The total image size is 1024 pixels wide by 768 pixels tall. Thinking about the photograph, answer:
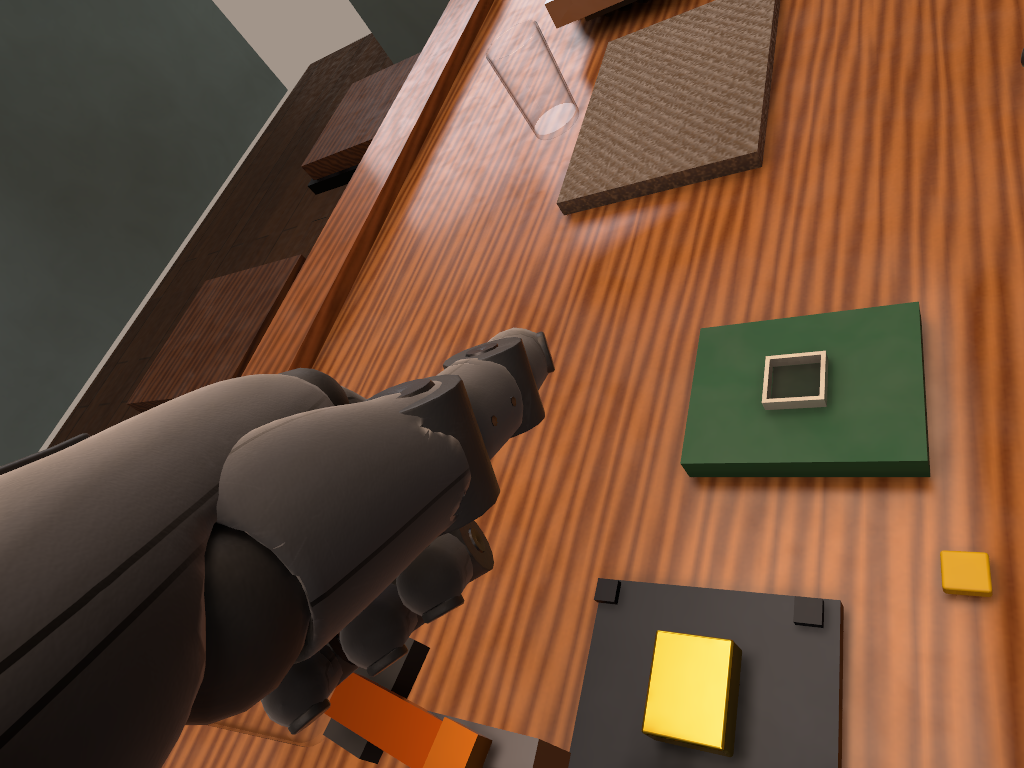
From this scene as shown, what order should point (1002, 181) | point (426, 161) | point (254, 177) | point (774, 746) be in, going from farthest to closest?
point (254, 177), point (426, 161), point (1002, 181), point (774, 746)

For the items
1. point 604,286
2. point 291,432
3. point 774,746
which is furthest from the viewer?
point 604,286

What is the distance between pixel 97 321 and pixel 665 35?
4158mm

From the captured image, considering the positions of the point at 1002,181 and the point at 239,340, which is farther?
the point at 239,340

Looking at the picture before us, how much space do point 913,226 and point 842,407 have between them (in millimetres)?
193

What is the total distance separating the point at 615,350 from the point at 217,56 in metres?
5.322

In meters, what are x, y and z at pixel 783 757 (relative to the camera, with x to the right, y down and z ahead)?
(0.153, 0.211, 0.382)

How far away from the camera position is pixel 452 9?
4.470 feet

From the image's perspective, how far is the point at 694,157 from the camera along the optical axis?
0.717 m

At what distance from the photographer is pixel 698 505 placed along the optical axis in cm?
51.0

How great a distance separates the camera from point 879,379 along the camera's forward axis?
1.543ft

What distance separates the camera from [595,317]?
0.684 metres

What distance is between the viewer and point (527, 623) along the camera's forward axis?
0.526 metres

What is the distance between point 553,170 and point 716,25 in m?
0.265

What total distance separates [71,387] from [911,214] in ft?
14.517

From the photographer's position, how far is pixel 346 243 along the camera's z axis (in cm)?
100.0

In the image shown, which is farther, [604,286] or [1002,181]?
[604,286]

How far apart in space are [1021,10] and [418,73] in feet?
3.040

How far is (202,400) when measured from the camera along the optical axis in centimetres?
10.2

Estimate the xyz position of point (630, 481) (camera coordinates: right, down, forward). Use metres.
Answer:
(0.097, 0.079, 0.552)

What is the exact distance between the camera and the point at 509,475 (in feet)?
2.040

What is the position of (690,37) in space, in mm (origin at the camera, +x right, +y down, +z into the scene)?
(226, -439, 858)

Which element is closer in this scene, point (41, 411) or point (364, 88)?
point (364, 88)
